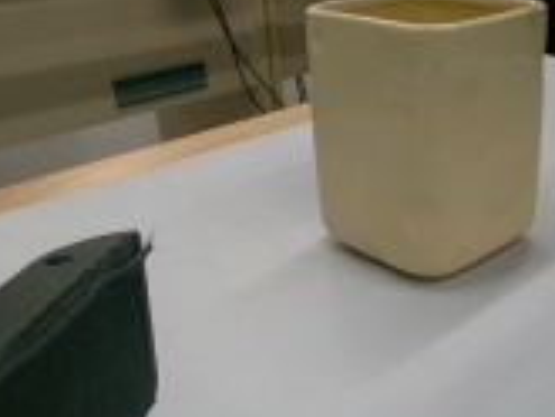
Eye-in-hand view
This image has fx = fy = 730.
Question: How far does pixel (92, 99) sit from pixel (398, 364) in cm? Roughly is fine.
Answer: ~135 centimeters

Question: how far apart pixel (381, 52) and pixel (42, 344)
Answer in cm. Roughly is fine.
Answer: ~22 centimeters

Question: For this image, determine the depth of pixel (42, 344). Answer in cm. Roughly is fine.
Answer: ~7 centimeters

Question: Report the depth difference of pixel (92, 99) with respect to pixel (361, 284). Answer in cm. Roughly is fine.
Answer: ~121 centimeters

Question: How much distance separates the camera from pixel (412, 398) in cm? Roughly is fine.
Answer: ~24 centimeters

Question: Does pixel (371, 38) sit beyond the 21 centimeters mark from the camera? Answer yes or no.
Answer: yes

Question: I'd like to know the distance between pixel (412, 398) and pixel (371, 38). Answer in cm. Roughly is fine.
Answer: ~13 centimeters

